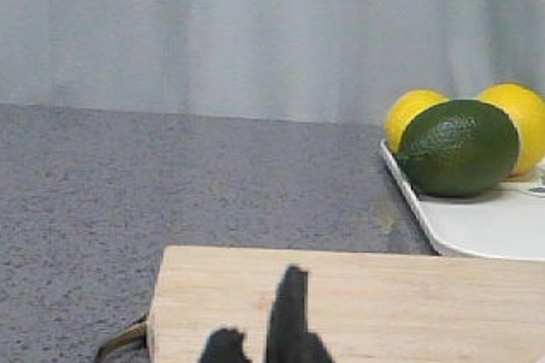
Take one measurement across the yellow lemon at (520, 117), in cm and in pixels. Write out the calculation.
Real size ~ 6.4 cm
Edge pixels: (504, 83), (540, 159)
Apparent size = sqrt((540 - 504)**2 + (159 - 83)**2) = 84 px
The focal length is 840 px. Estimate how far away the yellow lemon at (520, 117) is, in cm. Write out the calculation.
Depth = focal length * real size / apparent size = 840 * 6.4 / 84 = 64.0 cm
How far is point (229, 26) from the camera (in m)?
0.752
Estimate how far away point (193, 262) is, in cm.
39.9
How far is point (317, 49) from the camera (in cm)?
76.2
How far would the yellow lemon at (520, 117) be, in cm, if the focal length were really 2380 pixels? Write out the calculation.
Depth = focal length * real size / apparent size = 2380 * 6.4 / 84 = 181.3 cm
